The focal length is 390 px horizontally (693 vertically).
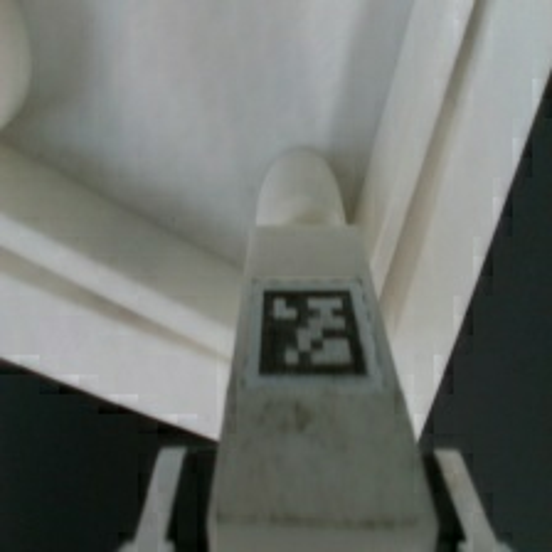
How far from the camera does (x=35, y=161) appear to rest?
140 millimetres

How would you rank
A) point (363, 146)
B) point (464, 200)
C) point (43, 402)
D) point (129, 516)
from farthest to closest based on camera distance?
point (129, 516), point (43, 402), point (363, 146), point (464, 200)

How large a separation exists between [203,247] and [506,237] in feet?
0.393

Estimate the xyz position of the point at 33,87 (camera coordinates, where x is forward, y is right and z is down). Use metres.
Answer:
(0.133, -0.084, -0.035)

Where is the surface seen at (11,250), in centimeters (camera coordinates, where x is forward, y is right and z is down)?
(12.4, -8.5, -0.4)

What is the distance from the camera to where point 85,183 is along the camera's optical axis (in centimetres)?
14.3

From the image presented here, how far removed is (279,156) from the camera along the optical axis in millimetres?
142

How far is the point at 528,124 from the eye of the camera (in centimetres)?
11.2

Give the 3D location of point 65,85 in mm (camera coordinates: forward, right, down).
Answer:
(133, -73, -36)

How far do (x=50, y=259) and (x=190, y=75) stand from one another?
0.185 ft

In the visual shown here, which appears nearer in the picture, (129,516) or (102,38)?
(102,38)

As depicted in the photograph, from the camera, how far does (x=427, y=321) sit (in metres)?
0.131

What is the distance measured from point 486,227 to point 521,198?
1.66 inches

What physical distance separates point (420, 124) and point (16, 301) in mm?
130

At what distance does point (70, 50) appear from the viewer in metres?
0.130

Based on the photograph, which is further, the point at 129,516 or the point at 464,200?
the point at 129,516

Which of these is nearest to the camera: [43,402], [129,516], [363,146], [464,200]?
[464,200]

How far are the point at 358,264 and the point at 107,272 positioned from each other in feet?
0.268

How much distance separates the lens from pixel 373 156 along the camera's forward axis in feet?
0.458

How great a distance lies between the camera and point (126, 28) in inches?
5.07

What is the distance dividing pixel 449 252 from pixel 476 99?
0.028 m

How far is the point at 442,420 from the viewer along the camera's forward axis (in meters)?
0.181

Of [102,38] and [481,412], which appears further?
[481,412]
